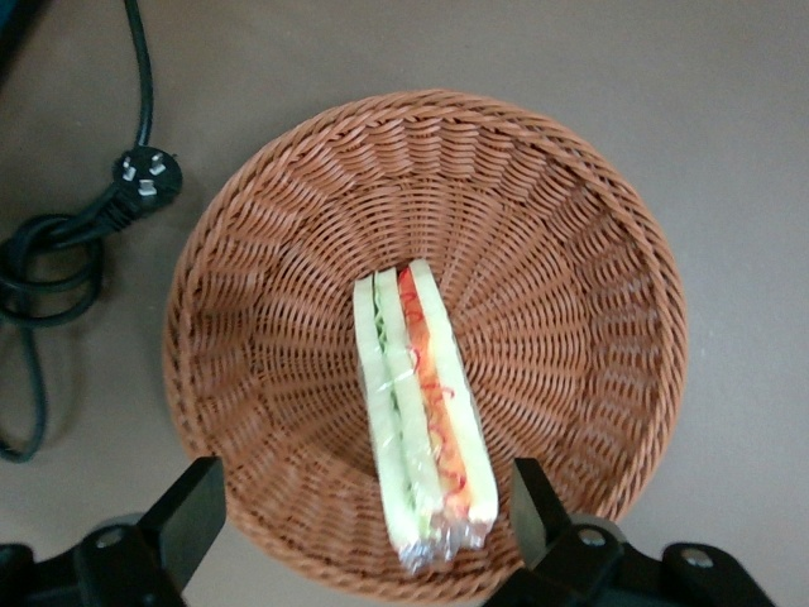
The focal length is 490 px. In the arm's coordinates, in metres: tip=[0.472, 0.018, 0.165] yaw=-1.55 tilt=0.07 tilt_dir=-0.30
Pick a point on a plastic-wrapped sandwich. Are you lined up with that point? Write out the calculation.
Plastic-wrapped sandwich: pixel (434, 468)
Going straight down, the gripper lands at: (378, 401)
Offset right in the picture ~ 0.026 m
Offset up in the picture ~ -0.024 m
Picture right, in the arm's axes = (cos(yaw), sin(yaw)) = (cos(-1.55), sin(-1.55)) = (0.021, -1.000)
Picture up, in the arm's axes = (-sin(yaw), cos(yaw)) = (1.000, 0.021)
Move = offset right * picture right + offset up * picture up = 0.026 * (0.021, -1.000) + (-0.024) * (1.000, 0.021) = (-0.023, -0.027) m
Target = tip + move = (0.472, 0.018) + (-0.023, -0.027) = (0.449, -0.009) m
Length of the move = sqrt((-0.023)**2 + (-0.027)**2) = 0.035 m
Lined up (within 0.02 m)? 0.035 >= 0.02, so no
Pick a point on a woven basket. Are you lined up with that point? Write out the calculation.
Woven basket: pixel (546, 252)
Going straight down, the gripper lands at: (378, 401)
Offset right in the picture ~ 0.104 m
Offset up in the picture ~ 0.074 m
Picture right, in the arm's axes = (cos(yaw), sin(yaw)) = (cos(-1.55), sin(-1.55)) = (0.021, -1.000)
Picture up, in the arm's axes = (-sin(yaw), cos(yaw)) = (1.000, 0.021)
Move = offset right * picture right + offset up * picture up = 0.104 * (0.021, -1.000) + 0.074 * (1.000, 0.021) = (0.076, -0.102) m
Target = tip + move = (0.472, 0.018) + (0.076, -0.102) = (0.548, -0.084) m
Length of the move = sqrt(0.076**2 + (-0.102)**2) = 0.127 m
Lined up (within 0.02 m)? 0.127 >= 0.02, so no
